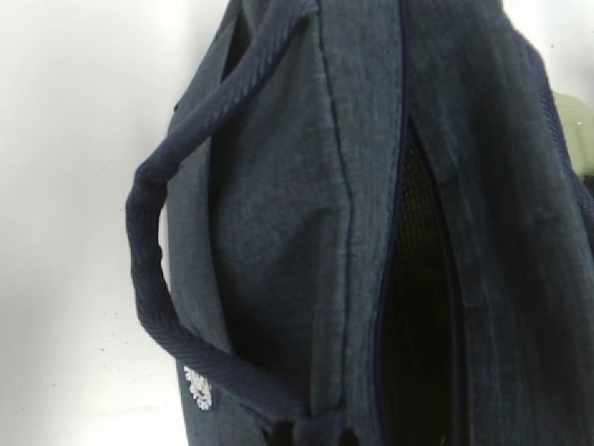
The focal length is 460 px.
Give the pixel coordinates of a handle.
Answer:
(159, 251)

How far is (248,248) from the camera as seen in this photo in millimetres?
136

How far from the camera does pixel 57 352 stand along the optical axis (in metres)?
0.272

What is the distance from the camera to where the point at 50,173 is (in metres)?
0.294

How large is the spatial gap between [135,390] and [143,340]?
29 millimetres

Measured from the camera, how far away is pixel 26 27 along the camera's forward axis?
12.28 inches

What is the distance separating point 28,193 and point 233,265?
209 mm

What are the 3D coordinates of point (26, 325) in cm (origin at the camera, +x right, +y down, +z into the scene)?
(-15.9, 6.9, 27.2)

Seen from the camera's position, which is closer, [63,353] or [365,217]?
[365,217]

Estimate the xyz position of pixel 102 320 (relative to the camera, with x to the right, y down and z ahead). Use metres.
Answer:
(-0.119, 0.069, 0.282)

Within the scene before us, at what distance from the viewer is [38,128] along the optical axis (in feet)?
0.980

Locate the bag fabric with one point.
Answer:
[297,186]

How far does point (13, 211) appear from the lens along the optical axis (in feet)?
0.931

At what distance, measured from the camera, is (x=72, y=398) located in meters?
0.269

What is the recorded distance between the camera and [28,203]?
0.287m

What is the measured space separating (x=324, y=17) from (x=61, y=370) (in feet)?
0.842

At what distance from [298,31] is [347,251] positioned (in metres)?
0.057

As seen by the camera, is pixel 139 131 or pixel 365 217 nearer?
pixel 365 217
